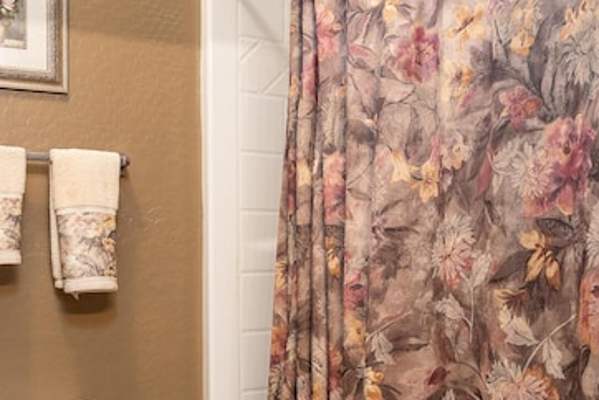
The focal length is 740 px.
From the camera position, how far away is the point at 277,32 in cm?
214

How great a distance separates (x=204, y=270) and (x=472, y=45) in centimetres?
100

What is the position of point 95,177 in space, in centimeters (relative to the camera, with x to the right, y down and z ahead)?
(-49, -5, 175)

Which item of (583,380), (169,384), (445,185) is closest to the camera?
(583,380)

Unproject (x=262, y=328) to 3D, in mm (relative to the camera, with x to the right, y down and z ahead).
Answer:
(-104, 357, 2024)

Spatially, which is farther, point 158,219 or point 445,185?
point 158,219

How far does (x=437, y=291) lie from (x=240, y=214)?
816 mm

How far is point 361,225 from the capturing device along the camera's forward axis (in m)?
1.45

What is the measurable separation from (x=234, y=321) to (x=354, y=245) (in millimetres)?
653

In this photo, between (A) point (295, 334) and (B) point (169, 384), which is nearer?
(A) point (295, 334)

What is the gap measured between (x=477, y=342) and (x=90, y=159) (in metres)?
1.01

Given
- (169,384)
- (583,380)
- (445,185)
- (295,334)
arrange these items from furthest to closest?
(169,384)
(295,334)
(445,185)
(583,380)

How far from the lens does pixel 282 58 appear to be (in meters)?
2.14

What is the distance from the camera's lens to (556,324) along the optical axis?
1.13m

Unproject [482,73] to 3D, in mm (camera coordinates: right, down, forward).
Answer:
(310, -214, 1274)

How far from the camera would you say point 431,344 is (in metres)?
1.33

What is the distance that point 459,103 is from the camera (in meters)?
1.30

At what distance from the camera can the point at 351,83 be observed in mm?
1483

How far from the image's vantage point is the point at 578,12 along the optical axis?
1.13 m

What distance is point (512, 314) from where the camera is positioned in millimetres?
1195

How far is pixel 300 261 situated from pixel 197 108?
2.05 feet

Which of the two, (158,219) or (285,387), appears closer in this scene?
(285,387)

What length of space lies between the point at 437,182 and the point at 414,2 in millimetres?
346
